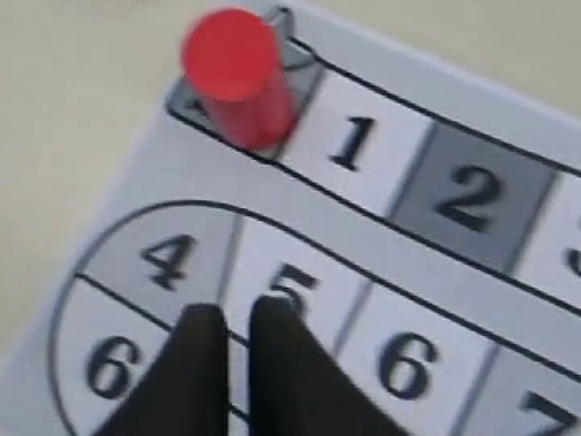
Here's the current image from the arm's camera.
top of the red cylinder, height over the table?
5.5cm
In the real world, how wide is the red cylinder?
3.0cm
